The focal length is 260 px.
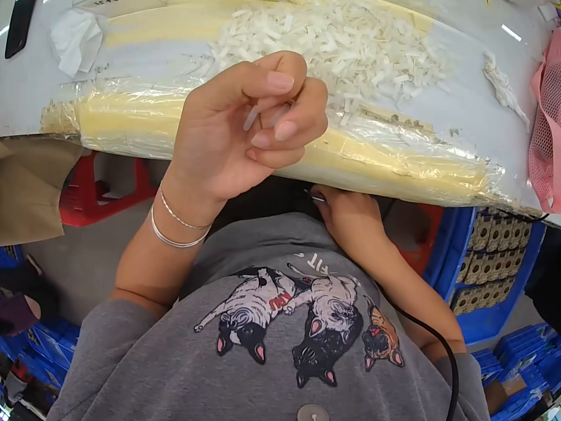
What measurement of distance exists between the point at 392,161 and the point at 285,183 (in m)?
0.212

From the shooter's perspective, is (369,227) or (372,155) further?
(369,227)

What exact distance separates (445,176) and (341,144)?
0.427 feet

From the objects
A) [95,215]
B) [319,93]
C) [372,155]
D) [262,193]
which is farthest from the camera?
[95,215]

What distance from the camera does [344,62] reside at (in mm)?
207

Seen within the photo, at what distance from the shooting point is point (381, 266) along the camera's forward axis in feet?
1.041

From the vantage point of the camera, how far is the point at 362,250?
324mm

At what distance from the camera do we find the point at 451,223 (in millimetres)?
518

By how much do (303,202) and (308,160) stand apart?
0.160m

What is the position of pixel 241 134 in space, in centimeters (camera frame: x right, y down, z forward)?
(-3.0, -5.7, 18.6)

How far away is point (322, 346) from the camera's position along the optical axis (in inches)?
7.70

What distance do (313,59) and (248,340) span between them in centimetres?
24.5

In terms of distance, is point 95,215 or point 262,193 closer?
point 262,193

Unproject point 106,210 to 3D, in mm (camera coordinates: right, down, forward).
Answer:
(-552, -5, 678)

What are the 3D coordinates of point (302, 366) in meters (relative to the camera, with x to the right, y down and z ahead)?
(0.018, 0.128, 0.182)

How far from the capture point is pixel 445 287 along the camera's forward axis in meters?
0.513

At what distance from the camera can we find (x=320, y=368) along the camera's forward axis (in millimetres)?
184

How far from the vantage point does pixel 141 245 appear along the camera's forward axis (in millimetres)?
246

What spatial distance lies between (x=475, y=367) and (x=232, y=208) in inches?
17.87

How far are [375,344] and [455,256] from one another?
0.434 meters

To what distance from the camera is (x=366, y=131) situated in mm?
240

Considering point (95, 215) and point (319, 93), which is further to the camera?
point (95, 215)

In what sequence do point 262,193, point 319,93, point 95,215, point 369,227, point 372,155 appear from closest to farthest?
point 319,93 → point 372,155 → point 369,227 → point 262,193 → point 95,215
